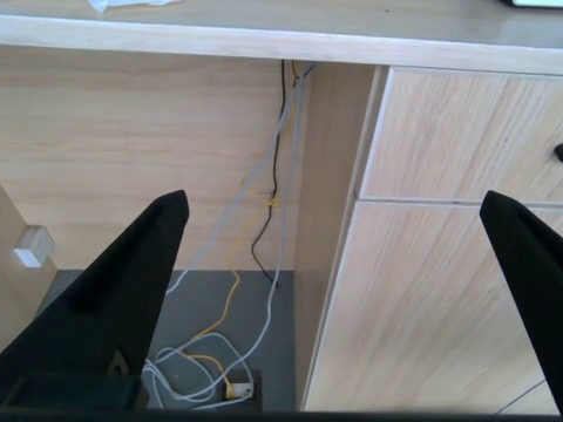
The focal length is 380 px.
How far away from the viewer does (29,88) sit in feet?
2.660

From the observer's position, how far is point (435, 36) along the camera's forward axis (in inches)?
10.04

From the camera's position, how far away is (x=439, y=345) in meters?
0.588

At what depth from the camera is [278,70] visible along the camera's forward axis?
753 mm

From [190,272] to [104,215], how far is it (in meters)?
0.303

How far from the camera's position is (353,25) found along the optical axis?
260 mm

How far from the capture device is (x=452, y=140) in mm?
321

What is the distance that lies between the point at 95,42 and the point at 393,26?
0.201 metres

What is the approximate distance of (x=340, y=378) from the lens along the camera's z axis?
2.154 feet

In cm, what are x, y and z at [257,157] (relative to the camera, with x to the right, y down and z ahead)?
(-5.6, -12.3, 90.9)

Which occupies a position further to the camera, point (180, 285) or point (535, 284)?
point (180, 285)

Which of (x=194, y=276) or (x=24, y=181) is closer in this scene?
(x=24, y=181)

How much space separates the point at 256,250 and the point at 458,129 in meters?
0.889

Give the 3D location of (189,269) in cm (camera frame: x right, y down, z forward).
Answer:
(-28.8, 18.5, 122.8)

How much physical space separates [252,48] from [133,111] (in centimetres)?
65.2

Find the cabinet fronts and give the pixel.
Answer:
[486,236]

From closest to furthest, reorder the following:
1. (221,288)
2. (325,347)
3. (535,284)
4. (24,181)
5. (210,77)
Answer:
(535,284)
(325,347)
(210,77)
(24,181)
(221,288)

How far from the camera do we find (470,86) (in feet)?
0.920
